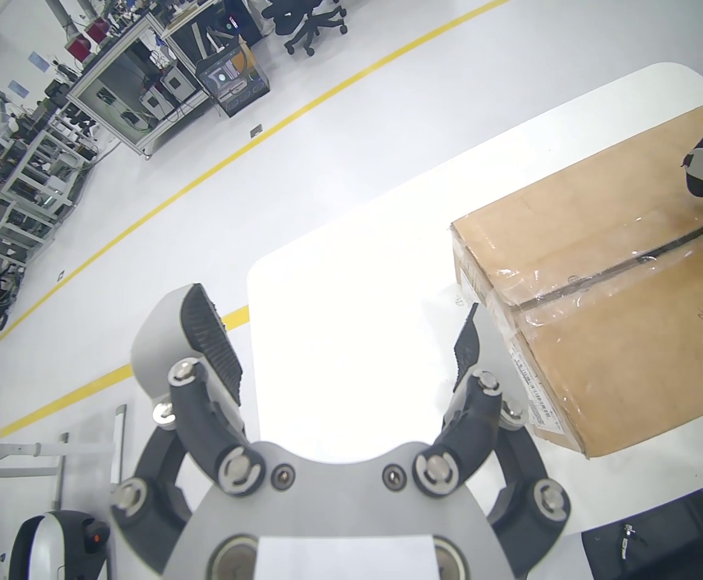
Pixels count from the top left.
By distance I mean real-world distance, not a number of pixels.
**Measure the straight-line distance from pixel (x=259, y=450) to pixel (x=246, y=300).**
145.3cm

**Measure the straight-line distance from pixel (x=238, y=40) to pixel (x=137, y=246).**
188.1cm

**Measure the straight-line distance from pixel (x=569, y=246) to pixel (x=268, y=268).**
52.8cm

**Which has the larger distance to the camera, pixel (x=238, y=40) or pixel (x=268, y=268)?**
pixel (x=238, y=40)

**depth of pixel (x=259, y=450)**
6.4cm

